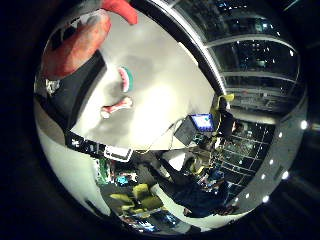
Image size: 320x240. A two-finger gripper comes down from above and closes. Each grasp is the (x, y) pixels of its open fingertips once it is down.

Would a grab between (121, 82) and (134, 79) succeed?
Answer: Yes

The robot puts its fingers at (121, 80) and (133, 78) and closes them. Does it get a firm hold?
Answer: Yes

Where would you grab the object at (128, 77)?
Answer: [[120, 80], [133, 76]]

